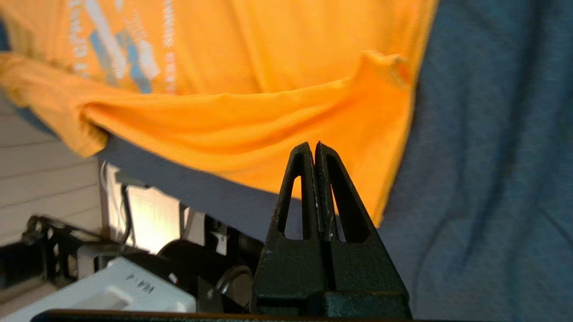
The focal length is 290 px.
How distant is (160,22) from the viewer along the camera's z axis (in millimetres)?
280

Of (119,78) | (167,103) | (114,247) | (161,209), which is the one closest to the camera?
(167,103)

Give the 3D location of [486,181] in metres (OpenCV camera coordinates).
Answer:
(0.123, 0.013, 0.181)

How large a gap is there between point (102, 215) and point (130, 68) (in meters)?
1.418

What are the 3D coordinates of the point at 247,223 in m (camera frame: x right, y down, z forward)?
(-0.045, 0.066, 0.305)

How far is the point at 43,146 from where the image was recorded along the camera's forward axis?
1.176 meters

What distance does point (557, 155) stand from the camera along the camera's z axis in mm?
165

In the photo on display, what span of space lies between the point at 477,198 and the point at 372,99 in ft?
0.304

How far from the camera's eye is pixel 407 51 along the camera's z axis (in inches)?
6.79

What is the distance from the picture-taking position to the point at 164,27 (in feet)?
0.915

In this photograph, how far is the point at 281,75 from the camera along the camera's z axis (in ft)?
0.743

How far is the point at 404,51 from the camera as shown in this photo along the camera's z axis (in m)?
0.174

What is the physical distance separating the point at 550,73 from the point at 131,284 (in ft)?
1.768

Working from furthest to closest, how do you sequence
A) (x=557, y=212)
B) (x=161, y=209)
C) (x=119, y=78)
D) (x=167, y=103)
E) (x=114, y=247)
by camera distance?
(x=161, y=209), (x=114, y=247), (x=119, y=78), (x=167, y=103), (x=557, y=212)

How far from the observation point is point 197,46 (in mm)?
264

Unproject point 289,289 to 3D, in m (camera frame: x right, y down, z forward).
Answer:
(0.000, 0.030, 0.068)

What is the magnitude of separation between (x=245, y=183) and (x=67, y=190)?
1.413 meters

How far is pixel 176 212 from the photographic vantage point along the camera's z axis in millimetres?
1195

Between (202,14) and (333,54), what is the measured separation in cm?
13.2

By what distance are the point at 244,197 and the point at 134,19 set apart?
0.216m

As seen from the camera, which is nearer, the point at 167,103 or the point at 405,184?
the point at 405,184

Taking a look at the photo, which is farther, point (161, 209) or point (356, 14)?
point (161, 209)

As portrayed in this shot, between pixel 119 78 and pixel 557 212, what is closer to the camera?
pixel 557 212
